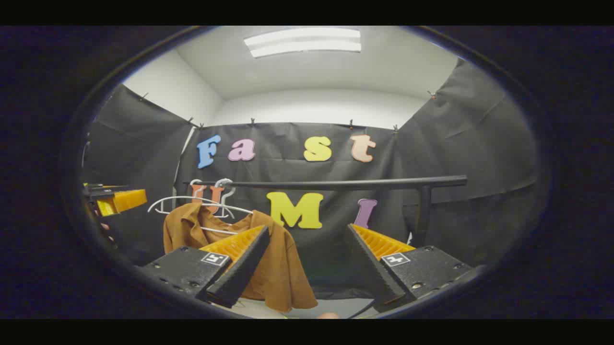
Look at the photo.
Query: What distance separates the point at (x=263, y=135) from the camera?
(1) 1.844 m (2) 1.001 m
Result: 2
Query: Identify the one closer to the camera: the point at (x=218, y=159) or the brown shirt at (x=282, y=268).
(1) the point at (x=218, y=159) (2) the brown shirt at (x=282, y=268)
Result: 2
Query: depth of the point at (x=278, y=265)
(1) 0.335 m (2) 0.201 m (3) 0.560 m
Result: 1
Query: Roughly how far is the brown shirt at (x=282, y=268) from the point at (x=263, y=135) in the actual scene?
(1) 2.036 m (2) 0.990 m
Result: 2
